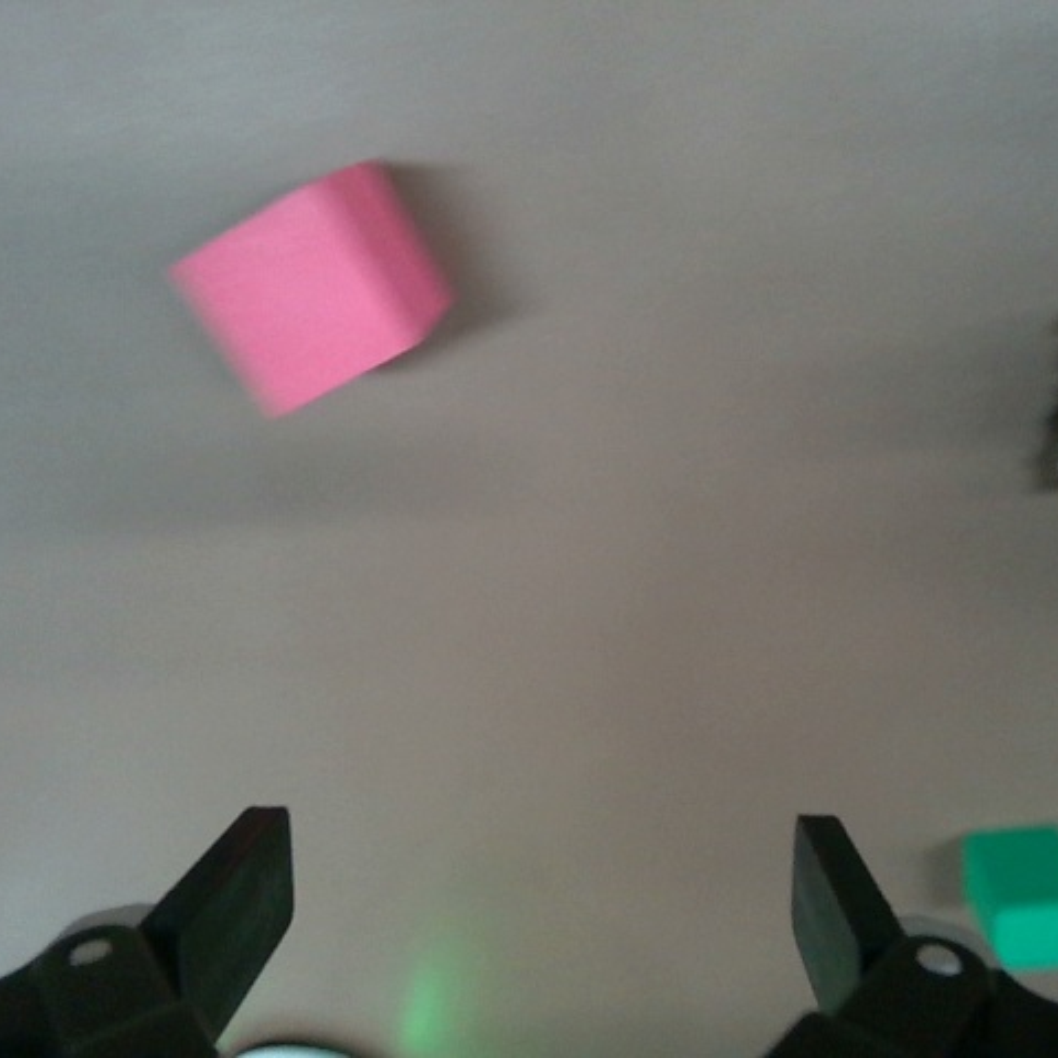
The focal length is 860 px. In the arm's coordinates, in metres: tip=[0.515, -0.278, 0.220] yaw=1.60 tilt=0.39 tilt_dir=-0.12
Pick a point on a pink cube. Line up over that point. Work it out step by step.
Pink cube: at (322, 287)
Going straight down, the gripper lands at: (602, 441)
Error right in the image ≈ -0.087 m
Error up in the image ≈ 0.077 m
Image right, in the arm's axes = (cos(yaw), sin(yaw)) = (cos(1.60), sin(1.60)) = (-0.029, 1.000)
Image up, in the arm's axes = (-sin(yaw), cos(yaw)) = (-1.000, -0.029)
Move = error right × image right + error up × image up = -0.087 × (-0.029, 1.000) + 0.077 × (-1.000, -0.029) = (-0.074, -0.089) m
Goal = tip + move = (0.515, -0.278) + (-0.074, -0.089) = (0.441, -0.367) m
Distance to move = √((-0.074)² + (-0.089)²) = 0.116 m
Lined up already (within 0.02 m)? 0.116 ≥ 0.02, so no
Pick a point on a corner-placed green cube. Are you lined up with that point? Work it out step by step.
Corner-placed green cube: at (1034, 902)
Going straight down, the gripper lands at: (602, 441)
Error right in the image ≈ 0.217 m
Error up in the image ≈ -0.230 m
Image right, in the arm's axes = (cos(yaw), sin(yaw)) = (cos(1.60), sin(1.60)) = (-0.029, 1.000)
Image up, in the arm's axes = (-sin(yaw), cos(yaw)) = (-1.000, -0.029)
Move = error right × image right + error up × image up = 0.217 × (-0.029, 1.000) + (-0.230) × (-1.000, -0.029) = (0.224, 0.224) m
Goal = tip + move = (0.515, -0.278) + (0.224, 0.224) = (0.739, -0.054) m
Distance to move = √(0.224² + 0.224²) = 0.317 m
Lined up (within 0.02 m)? 0.317 ≥ 0.02, so no
